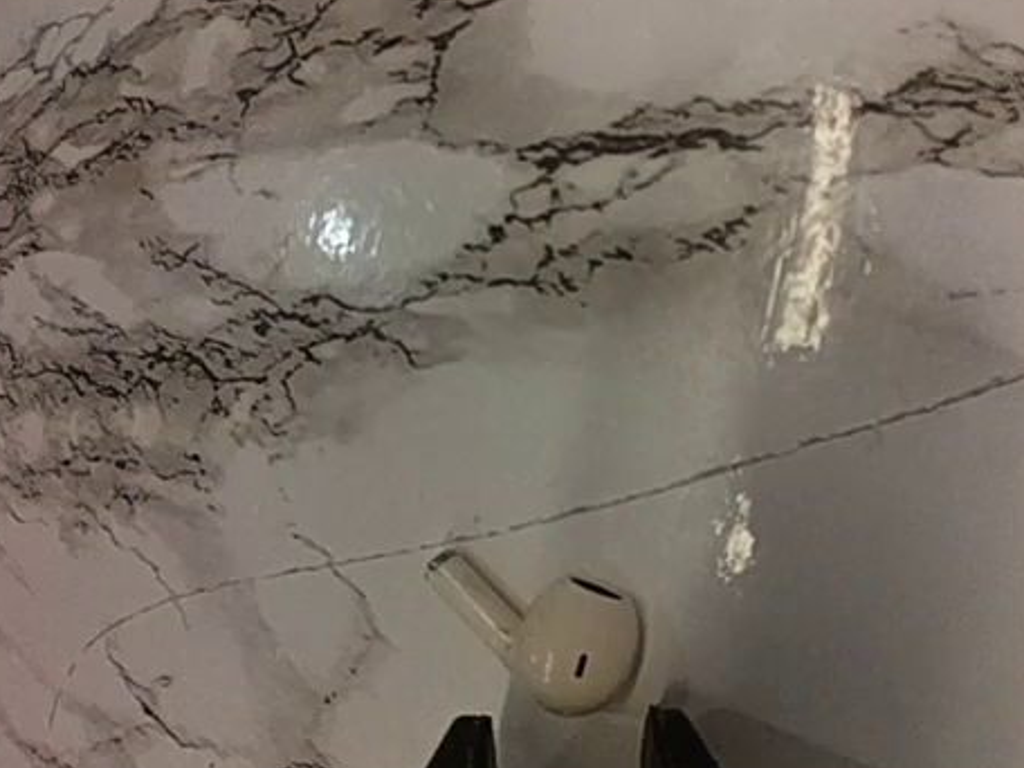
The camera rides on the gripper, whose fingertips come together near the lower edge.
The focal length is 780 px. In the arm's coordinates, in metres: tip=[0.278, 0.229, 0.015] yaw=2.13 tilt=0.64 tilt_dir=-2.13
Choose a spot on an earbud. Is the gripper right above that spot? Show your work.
Earbud: at (573, 647)
Spot straight below the gripper: (586, 730)
Error right in the picture ≈ -0.001 m
Error up in the picture ≈ 0.014 m
Picture right, in the arm's axes = (cos(yaw), sin(yaw)) = (cos(2.13), sin(2.13)) = (-0.531, 0.848)
Picture up, in the arm's axes = (-sin(yaw), cos(yaw)) = (-0.848, -0.531)
Move = error right × picture right + error up × picture up = -0.001 × (-0.531, 0.848) + 0.014 × (-0.848, -0.531) = (-0.011, -0.008) m
Goal = tip + move = (0.278, 0.229) + (-0.011, -0.008) = (0.267, 0.221) m
Length of the move = √((-0.011)² + (-0.008)²) = 0.014 m
Lined up (within 0.02 m)? 0.014 < 0.02, so yes
